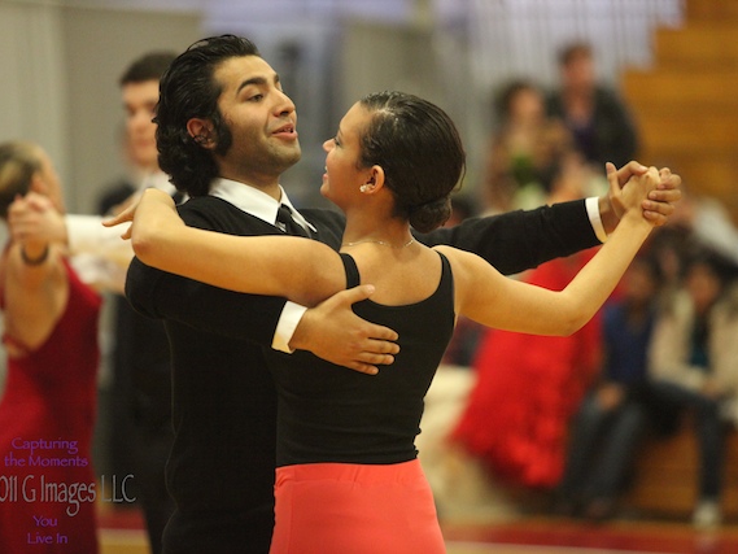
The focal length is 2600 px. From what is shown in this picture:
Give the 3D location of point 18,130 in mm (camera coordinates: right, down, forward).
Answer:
(-1809, -757, 13415)

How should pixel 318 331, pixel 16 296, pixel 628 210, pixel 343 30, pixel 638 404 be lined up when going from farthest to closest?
pixel 343 30, pixel 638 404, pixel 16 296, pixel 628 210, pixel 318 331

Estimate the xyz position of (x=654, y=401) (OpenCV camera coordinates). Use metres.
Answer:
(1.53, 0.67, 13.94)

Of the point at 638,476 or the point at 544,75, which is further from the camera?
the point at 544,75

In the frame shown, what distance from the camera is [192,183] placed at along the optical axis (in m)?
5.43

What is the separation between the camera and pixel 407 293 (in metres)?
4.71

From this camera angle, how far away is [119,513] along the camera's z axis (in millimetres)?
14306

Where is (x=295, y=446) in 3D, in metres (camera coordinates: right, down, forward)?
(-0.13, 0.31, 4.70)

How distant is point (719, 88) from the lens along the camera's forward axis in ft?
61.3

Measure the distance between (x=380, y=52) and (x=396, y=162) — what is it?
48.6 ft

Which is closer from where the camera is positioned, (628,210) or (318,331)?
(318,331)

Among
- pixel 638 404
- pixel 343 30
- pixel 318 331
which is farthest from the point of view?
pixel 343 30

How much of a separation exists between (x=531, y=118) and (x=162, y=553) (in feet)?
36.6

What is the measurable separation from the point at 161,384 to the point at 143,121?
811mm

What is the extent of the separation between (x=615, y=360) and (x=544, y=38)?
6.61 metres

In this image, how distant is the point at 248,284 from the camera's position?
4610mm

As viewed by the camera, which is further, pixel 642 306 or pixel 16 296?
pixel 642 306

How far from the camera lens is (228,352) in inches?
208

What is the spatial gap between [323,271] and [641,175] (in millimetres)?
1192

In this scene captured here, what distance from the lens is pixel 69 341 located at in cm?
747

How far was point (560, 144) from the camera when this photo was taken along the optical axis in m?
15.9

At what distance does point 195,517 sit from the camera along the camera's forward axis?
5340 millimetres

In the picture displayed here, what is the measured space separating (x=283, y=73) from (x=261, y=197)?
12.8 m
